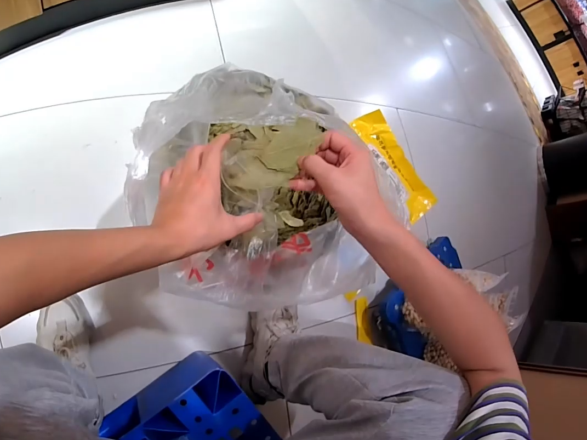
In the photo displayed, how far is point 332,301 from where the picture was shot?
31.83 inches

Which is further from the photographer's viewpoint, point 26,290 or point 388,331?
point 388,331

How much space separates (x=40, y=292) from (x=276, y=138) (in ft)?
0.922

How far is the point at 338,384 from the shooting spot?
41.5 cm

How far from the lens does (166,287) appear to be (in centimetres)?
46.5

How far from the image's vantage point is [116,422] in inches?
19.90

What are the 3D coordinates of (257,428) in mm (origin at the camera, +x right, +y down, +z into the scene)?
(-53, 385, 539)

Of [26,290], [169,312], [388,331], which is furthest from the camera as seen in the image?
[388,331]

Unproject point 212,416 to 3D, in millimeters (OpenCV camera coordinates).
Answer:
(-129, 335, 492)

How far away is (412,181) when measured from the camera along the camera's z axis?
96.5cm

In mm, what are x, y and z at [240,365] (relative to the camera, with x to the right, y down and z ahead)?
(-108, 310, 666)

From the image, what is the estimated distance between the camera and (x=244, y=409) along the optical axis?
1.707 ft

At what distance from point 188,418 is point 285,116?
509 mm

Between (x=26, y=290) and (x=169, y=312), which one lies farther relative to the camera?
(x=169, y=312)

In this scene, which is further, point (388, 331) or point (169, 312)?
point (388, 331)

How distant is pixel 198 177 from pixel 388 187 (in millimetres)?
664

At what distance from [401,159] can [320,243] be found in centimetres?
48.7

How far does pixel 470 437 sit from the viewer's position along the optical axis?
24.1cm

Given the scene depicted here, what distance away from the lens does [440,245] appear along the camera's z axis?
938 millimetres

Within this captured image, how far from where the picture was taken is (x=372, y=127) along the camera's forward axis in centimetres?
93.4

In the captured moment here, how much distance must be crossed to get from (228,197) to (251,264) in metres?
0.154

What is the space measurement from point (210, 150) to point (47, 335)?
0.443 metres

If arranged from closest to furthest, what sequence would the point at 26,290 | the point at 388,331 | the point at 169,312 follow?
the point at 26,290 → the point at 169,312 → the point at 388,331
